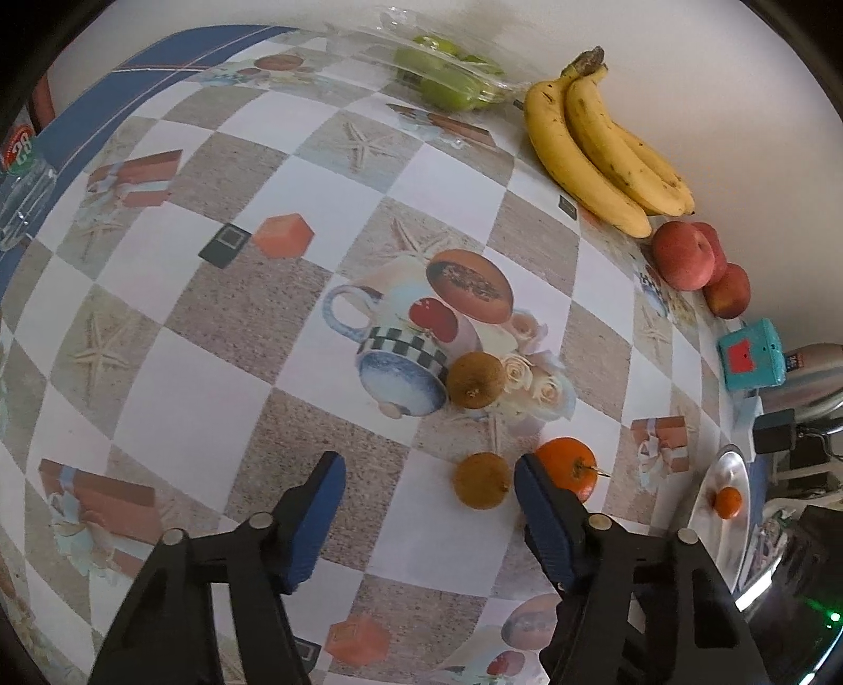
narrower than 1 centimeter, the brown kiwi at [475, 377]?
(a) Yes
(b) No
b
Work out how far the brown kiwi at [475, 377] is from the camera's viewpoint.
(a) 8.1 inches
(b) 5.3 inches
b
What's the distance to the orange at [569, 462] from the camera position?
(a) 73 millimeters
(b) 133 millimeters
b
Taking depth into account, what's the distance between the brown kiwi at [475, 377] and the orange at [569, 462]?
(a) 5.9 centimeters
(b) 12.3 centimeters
a
